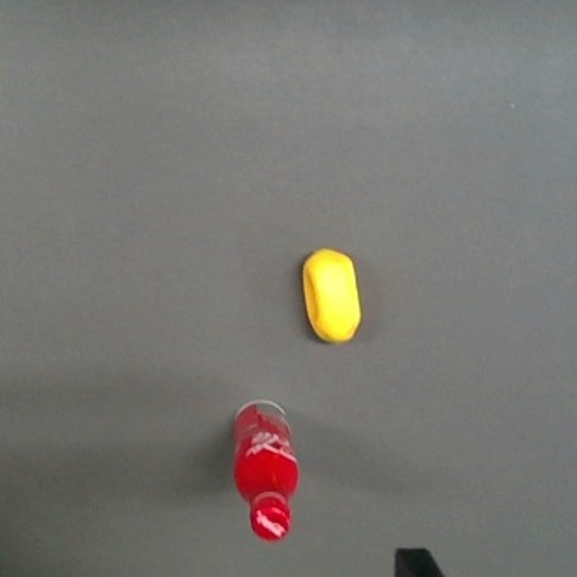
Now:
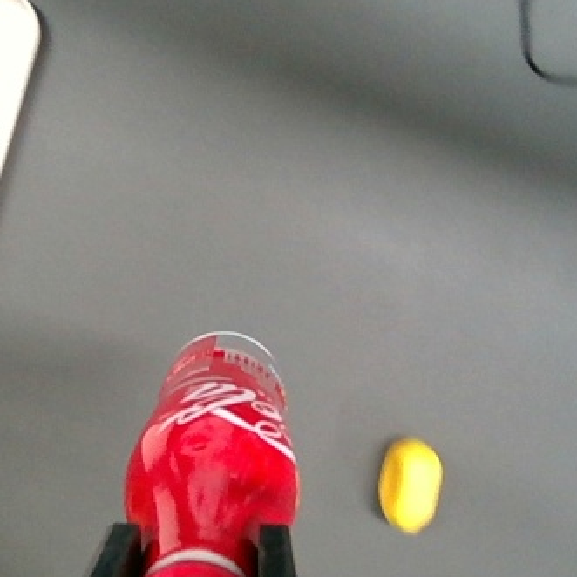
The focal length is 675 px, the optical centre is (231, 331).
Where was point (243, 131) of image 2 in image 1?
out of view
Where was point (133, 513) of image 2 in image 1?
moved
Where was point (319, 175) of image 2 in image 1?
[133, 9]
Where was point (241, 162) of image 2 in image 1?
[51, 25]
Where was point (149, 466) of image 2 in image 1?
moved
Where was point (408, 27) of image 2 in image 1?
out of view
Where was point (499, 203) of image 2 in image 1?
out of view
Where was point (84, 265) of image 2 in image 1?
out of view
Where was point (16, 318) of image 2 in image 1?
out of view
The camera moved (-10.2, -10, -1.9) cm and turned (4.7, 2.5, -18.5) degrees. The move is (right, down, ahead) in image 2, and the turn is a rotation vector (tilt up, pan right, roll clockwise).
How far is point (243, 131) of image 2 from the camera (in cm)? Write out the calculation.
Same point in image 1: out of view, so can't triangulate
Depth ≈ 59.3 cm
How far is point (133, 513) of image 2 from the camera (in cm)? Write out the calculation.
Same point in image 1: it moved, so can't triangulate
Depth ≈ 17.0 cm
